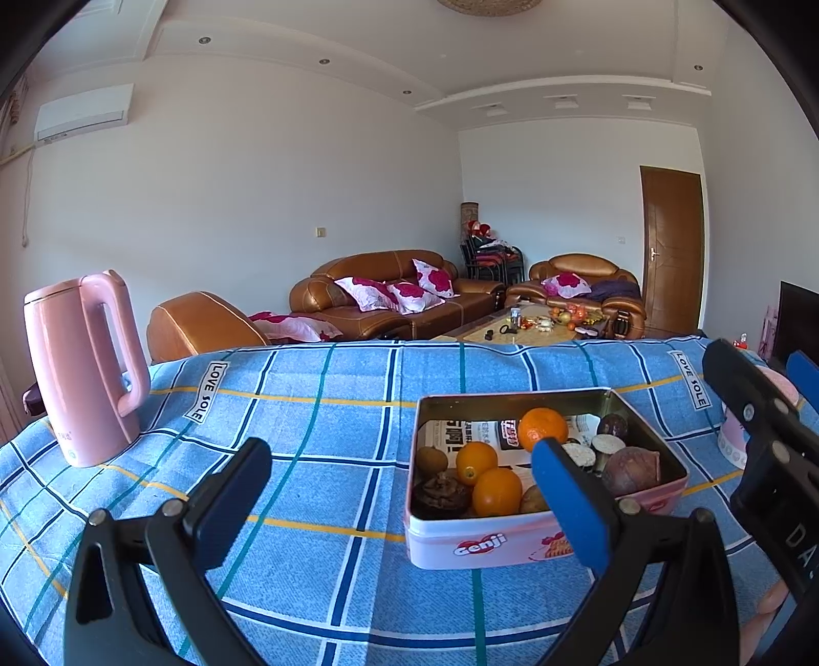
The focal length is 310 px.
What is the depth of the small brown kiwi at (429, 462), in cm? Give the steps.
Real size ≈ 2.6 cm
Edge pixels: (415, 462), (448, 462)
Size in the image = 448 - 415 = 33 px
Depth = focal length · real size / size in the image = 310 · 2.6 / 33 = 24.4 cm
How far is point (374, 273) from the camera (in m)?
2.769
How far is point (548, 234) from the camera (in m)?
3.643
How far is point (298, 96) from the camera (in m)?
2.051
